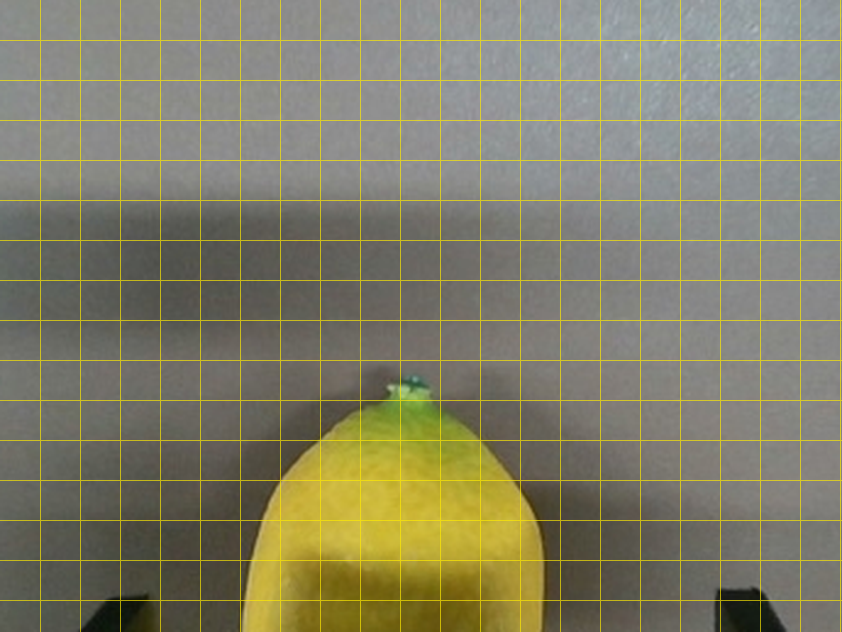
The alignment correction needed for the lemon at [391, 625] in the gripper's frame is 0.8 centimetres to the left and 0.4 centimetres down.
